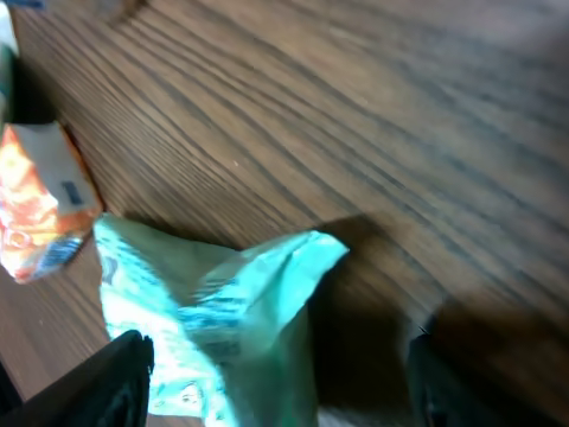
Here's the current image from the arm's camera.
The surface at (490, 70) is at a depth of 0.076 m.
The z-distance from the camera to the surface at (270, 24) is 0.106 m.
The surface at (551, 367) lies at a distance from the surface at (109, 37) of about 0.181 m.
From where the picture was taken, the surface at (551, 367) is about 0.078 m away.
Measured from the camera, the surface at (248, 405) is 0.095 m away.
Of the surface at (311, 209) and the surface at (109, 37), the one in front from the camera's view is the surface at (311, 209).
Relative to the camera, the surface at (379, 254) sits at a depth of 0.098 m.
The 3D distance between the surface at (379, 254) and the surface at (311, 209) comes to 0.023 m.
